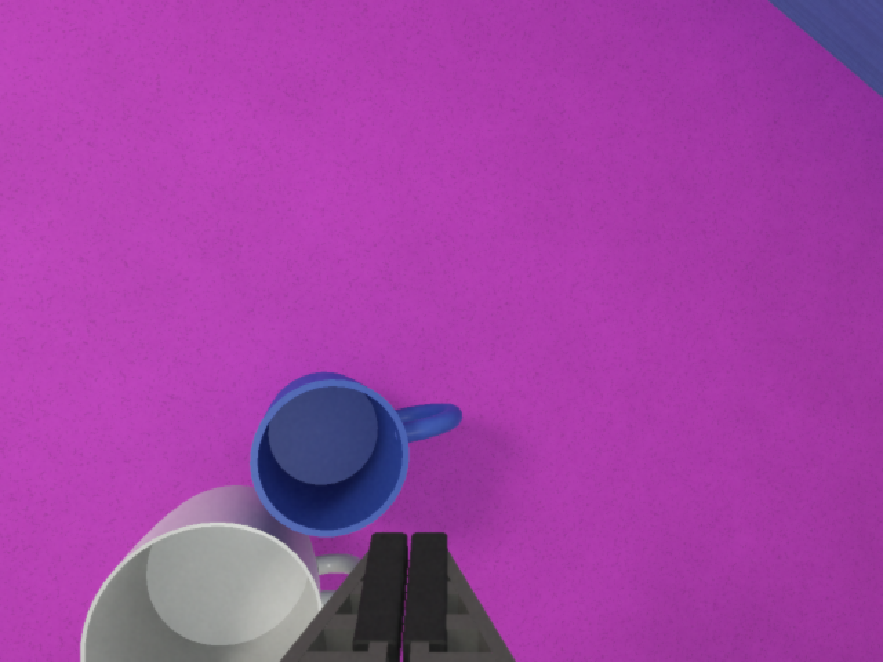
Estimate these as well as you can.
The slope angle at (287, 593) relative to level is 0 degrees.
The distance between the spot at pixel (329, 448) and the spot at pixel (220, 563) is 8.6 centimetres.
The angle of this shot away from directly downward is 14 degrees.
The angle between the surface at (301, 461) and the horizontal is 0 degrees.
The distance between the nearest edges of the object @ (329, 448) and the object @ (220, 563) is 0.8 centimetres.
